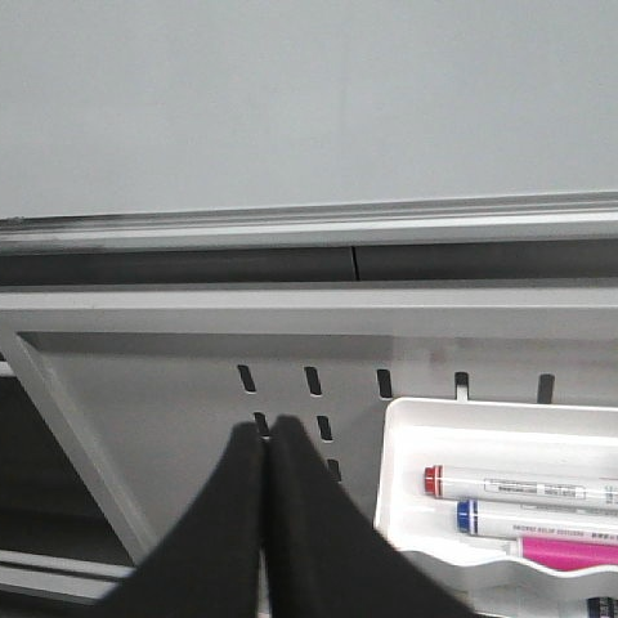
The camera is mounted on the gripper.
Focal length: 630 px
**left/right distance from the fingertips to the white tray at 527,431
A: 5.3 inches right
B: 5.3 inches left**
A

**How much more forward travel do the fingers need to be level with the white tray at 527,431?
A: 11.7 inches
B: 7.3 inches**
B

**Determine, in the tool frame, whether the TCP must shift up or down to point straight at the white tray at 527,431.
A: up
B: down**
B

